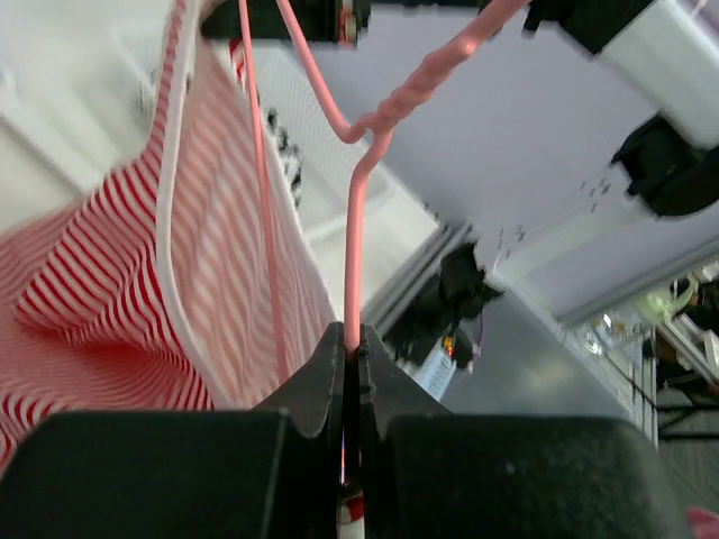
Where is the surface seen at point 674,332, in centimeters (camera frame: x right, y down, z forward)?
(83.4, 15.8, 115.1)

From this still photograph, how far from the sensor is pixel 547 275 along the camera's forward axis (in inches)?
34.89

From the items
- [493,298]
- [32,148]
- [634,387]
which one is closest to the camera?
[32,148]

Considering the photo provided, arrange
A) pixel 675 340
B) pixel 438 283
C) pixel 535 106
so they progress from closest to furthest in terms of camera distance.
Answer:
pixel 438 283
pixel 535 106
pixel 675 340

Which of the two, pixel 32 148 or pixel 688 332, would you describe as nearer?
pixel 32 148

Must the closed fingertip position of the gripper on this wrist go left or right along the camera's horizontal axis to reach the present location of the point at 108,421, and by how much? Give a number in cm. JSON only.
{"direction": "left", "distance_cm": 1.8}

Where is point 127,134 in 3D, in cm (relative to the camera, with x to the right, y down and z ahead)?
(-30.4, -18.2, 56.5)

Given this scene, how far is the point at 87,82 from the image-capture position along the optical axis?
22.58 inches

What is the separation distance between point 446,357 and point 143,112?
1.830ft

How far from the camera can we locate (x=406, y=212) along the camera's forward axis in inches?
32.55

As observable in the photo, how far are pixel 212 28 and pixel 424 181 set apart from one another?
0.70 metres

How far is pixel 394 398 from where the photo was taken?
3.24 inches

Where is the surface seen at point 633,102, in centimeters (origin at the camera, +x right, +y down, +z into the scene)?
(42.9, -27.0, 68.4)

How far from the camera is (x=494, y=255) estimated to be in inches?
21.92

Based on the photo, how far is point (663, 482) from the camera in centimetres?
3.1

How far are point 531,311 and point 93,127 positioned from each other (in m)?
0.80

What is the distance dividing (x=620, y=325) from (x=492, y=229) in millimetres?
328

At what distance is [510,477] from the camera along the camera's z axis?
31 millimetres

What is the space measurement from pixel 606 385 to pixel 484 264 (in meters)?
0.53

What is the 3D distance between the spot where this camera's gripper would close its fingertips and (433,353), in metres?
0.54

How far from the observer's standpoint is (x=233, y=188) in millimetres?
234

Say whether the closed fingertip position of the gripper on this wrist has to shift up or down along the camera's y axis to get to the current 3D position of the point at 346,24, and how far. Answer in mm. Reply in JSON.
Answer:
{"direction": "up", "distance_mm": 170}

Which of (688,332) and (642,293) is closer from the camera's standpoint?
(642,293)

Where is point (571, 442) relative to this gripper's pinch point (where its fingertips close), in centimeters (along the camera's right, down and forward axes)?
(1.8, -0.7, -11.7)

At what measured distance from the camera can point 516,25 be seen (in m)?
0.71

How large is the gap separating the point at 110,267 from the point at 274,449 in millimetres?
291

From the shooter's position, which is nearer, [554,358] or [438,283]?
[438,283]
